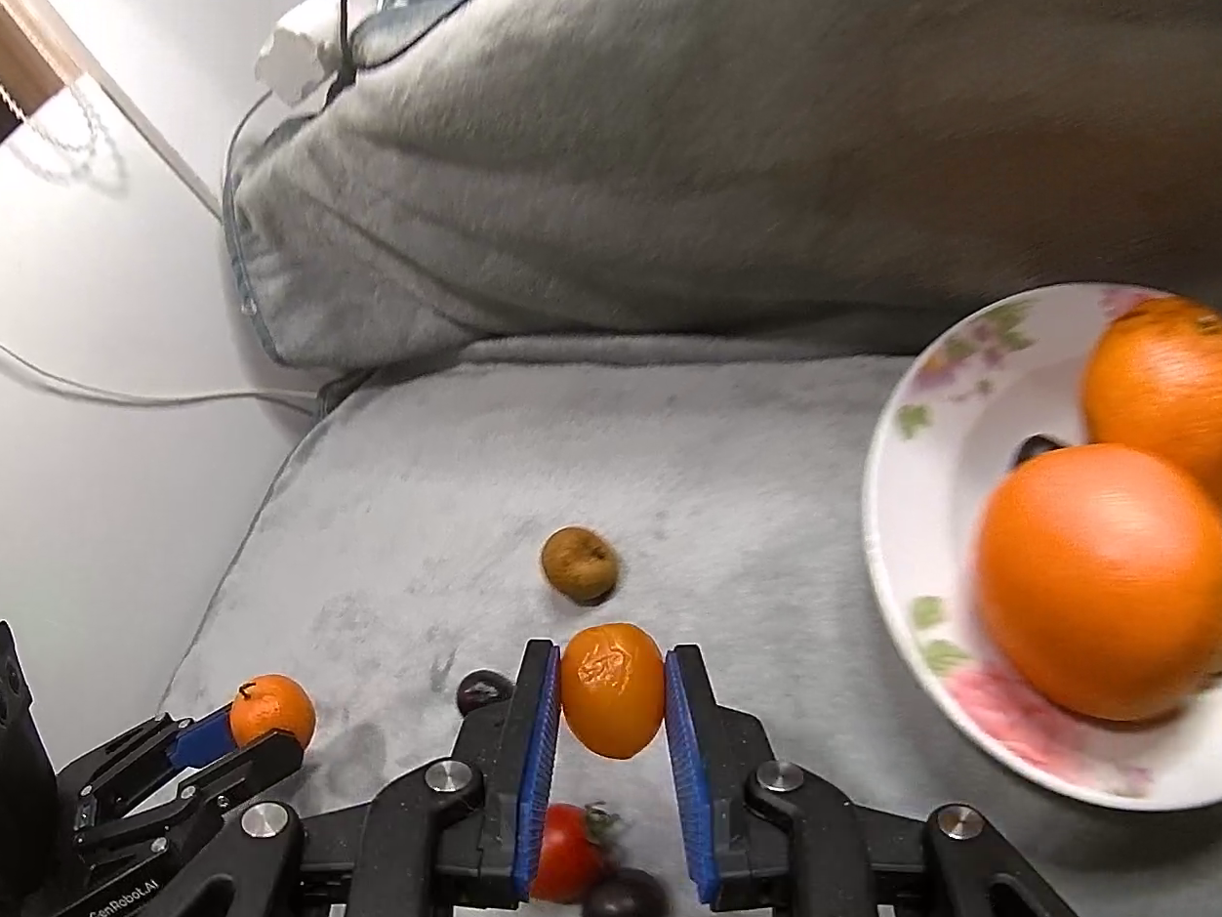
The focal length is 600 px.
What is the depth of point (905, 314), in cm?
21.1
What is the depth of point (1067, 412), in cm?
16.1
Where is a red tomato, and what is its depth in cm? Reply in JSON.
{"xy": [570, 868], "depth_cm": 15.3}
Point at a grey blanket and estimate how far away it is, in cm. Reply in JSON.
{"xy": [820, 119], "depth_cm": 14.7}
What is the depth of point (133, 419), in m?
0.341
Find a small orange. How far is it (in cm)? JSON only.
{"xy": [613, 670], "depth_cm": 11.8}
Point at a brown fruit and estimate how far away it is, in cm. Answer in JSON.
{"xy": [576, 556], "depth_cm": 21.9}
